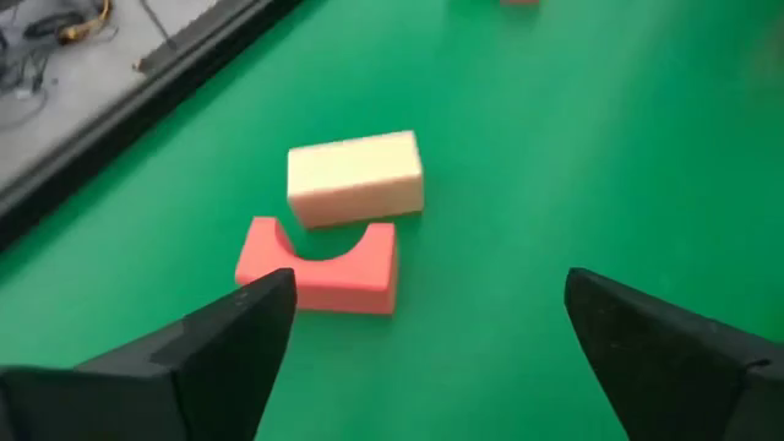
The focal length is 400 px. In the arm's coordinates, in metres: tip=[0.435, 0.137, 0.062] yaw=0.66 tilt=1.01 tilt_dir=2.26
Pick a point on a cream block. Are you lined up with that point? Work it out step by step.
Cream block: pixel (355, 180)
Spot straight below the gripper: (430, 360)
Offset right in the picture ≈ -0.026 m
Offset up in the picture ≈ 0.057 m
Picture right, in the arm's axes = (cos(yaw), sin(yaw)) = (cos(0.66), sin(0.66)) = (0.790, 0.613)
Picture up, in the arm's axes = (-sin(yaw), cos(yaw)) = (-0.613, 0.790)
Move = offset right × picture right + offset up × picture up = -0.026 × (0.790, 0.613) + 0.057 × (-0.613, 0.790) = (-0.055, 0.029) m
New position = tip + move = (0.435, 0.137) + (-0.055, 0.029) = (0.380, 0.166) m
Length of the move = √((-0.055)² + 0.029²) = 0.062 m
Lined up (within 0.02 m)? 0.062 ≥ 0.02, so no
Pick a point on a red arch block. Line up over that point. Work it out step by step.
Red arch block: pixel (321, 265)
Spot straight below the gripper: (430, 360)
Offset right in the picture ≈ -0.039 m
Offset up in the picture ≈ 0.026 m
Picture right, in the arm's axes = (cos(yaw), sin(yaw)) = (cos(0.66), sin(0.66)) = (0.790, 0.613)
Picture up, in the arm's axes = (-sin(yaw), cos(yaw)) = (-0.613, 0.790)
Move = offset right × picture right + offset up × picture up = -0.039 × (0.790, 0.613) + 0.026 × (-0.613, 0.790) = (-0.047, -0.003) m
New position = tip + move = (0.435, 0.137) + (-0.047, -0.003) = (0.388, 0.134) m
Length of the move = √((-0.047)² + (-0.003)²) = 0.047 m
Already lined up (within 0.02 m)? 0.047 ≥ 0.02, so no
